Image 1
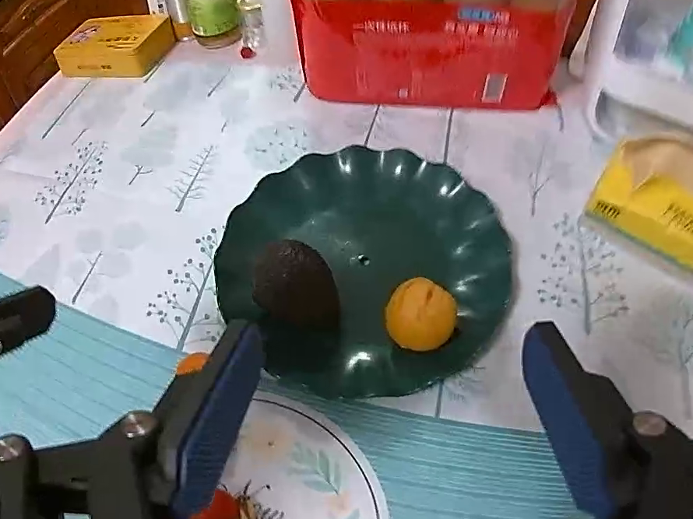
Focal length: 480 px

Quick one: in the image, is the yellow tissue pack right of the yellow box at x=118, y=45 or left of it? Right
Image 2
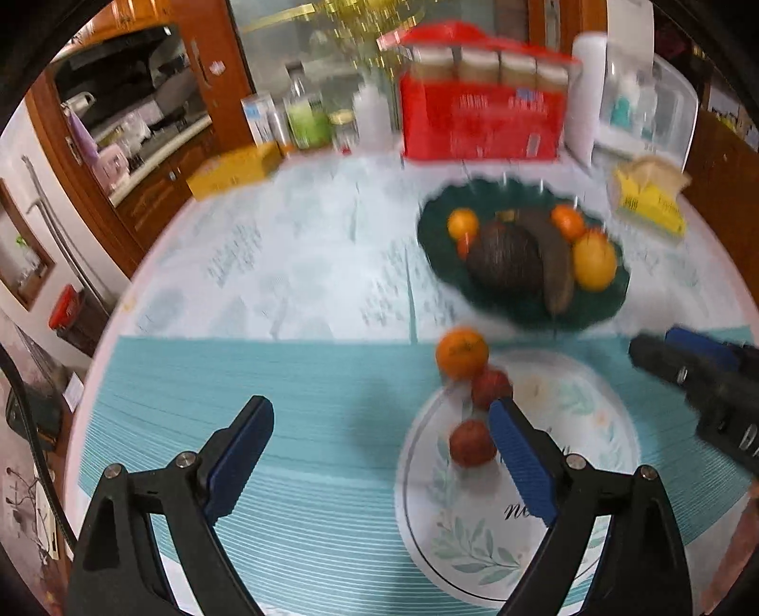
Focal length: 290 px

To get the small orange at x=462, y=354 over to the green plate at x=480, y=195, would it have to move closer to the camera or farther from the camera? Farther
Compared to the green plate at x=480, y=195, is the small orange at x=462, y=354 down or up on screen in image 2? Down
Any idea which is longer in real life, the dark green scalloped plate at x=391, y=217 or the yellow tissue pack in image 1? The dark green scalloped plate
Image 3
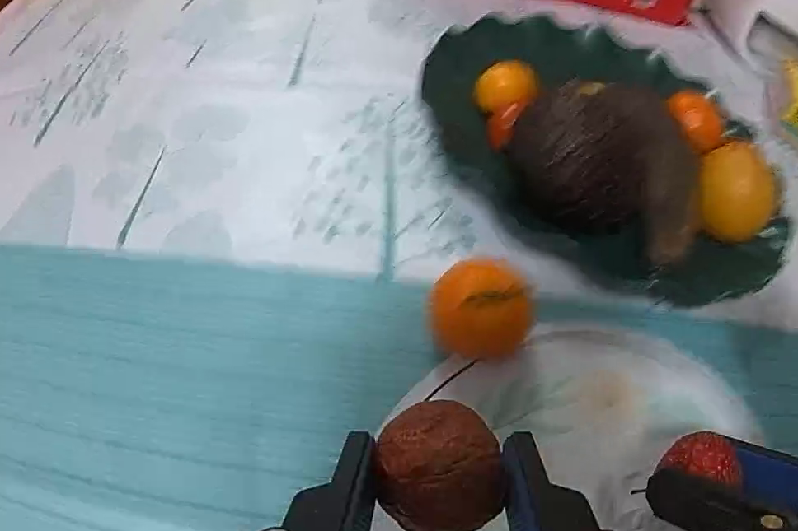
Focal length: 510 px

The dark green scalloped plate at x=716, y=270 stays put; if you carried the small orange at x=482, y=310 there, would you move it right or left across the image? Right
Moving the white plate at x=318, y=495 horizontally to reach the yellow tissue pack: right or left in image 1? Right
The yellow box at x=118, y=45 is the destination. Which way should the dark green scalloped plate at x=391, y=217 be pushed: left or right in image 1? Left
